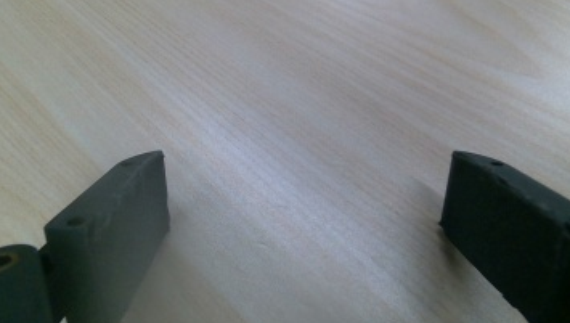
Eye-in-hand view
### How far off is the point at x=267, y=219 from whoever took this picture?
About 10.5 centimeters from the camera.

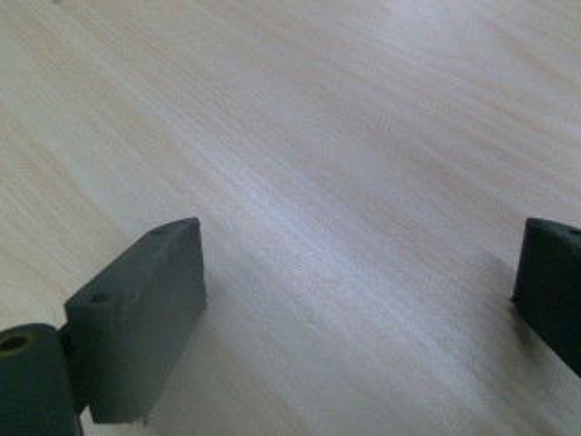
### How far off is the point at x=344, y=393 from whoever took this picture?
About 9.1 centimeters from the camera.

